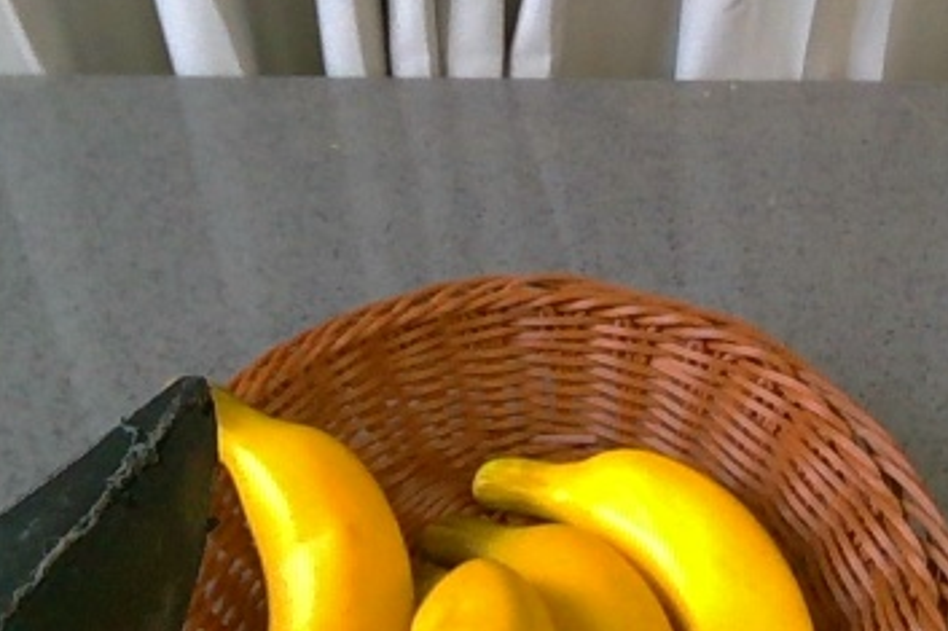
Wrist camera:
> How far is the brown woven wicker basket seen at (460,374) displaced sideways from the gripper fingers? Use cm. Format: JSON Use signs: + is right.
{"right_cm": -4.8}
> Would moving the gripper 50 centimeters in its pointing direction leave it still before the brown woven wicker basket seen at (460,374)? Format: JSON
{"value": false}
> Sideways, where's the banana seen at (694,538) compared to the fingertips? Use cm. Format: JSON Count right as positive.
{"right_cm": 2.6}
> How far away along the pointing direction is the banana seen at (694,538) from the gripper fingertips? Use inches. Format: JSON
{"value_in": 5.4}
